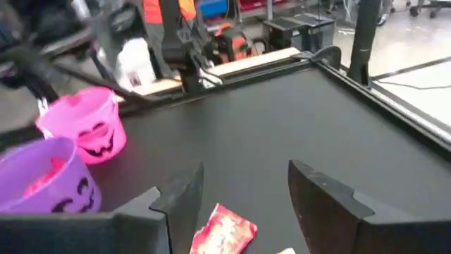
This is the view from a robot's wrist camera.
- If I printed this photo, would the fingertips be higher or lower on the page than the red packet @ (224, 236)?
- higher
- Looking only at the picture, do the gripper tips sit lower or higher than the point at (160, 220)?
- higher
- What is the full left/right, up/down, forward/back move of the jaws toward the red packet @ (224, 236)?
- 1.6 centimetres left; 19.1 centimetres down; 14.2 centimetres forward
